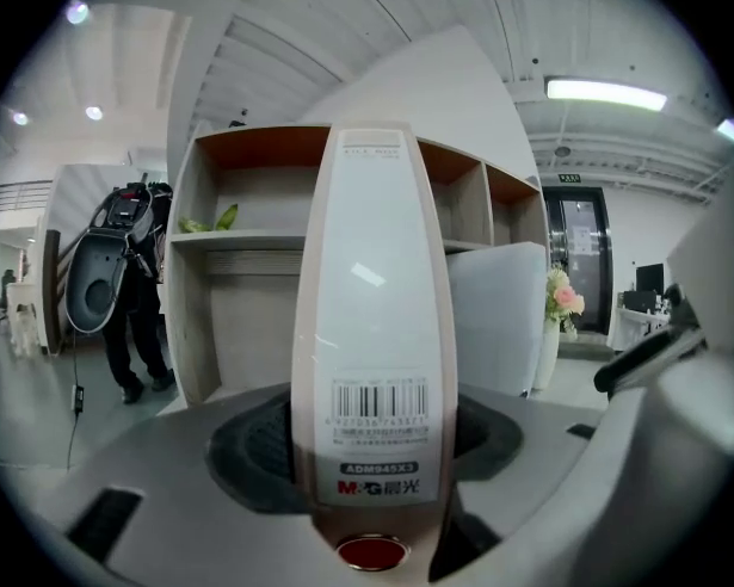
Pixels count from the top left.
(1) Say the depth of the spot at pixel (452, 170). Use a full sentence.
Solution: From the viewpoint of this photo, the spot at pixel (452, 170) is 36.5 centimetres away.
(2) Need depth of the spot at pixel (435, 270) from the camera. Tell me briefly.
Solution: The depth of the spot at pixel (435, 270) is 7.9 centimetres.
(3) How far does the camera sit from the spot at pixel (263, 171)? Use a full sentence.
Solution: Along the camera's viewing axis, the spot at pixel (263, 171) is 34.6 centimetres out.
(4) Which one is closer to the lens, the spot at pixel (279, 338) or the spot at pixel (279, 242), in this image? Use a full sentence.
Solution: Of the spot at pixel (279, 338) and the spot at pixel (279, 242), nearest the camera position is the spot at pixel (279, 242).
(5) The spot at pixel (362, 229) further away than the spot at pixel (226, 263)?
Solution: No
